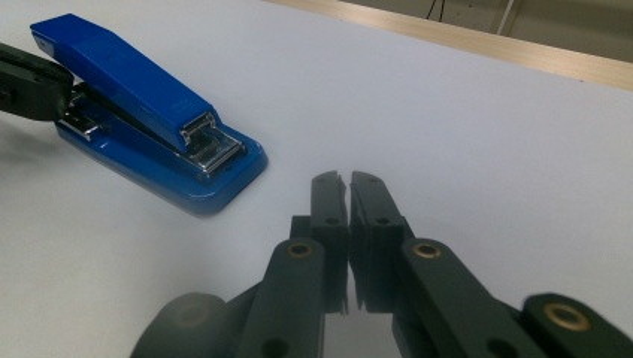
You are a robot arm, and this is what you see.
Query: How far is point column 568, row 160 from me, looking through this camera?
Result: About 0.173 m.
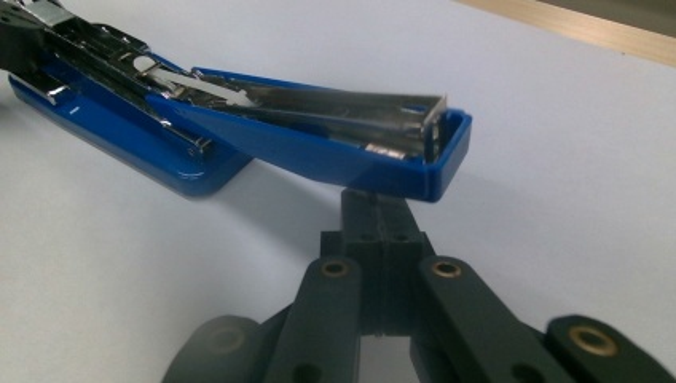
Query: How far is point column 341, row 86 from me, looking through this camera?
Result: About 0.187 m.
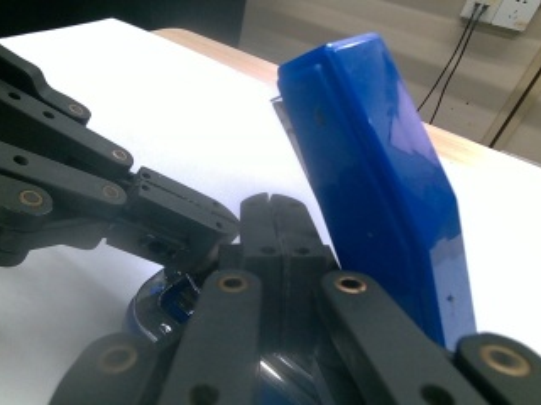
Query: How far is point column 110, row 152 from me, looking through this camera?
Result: About 0.111 m.
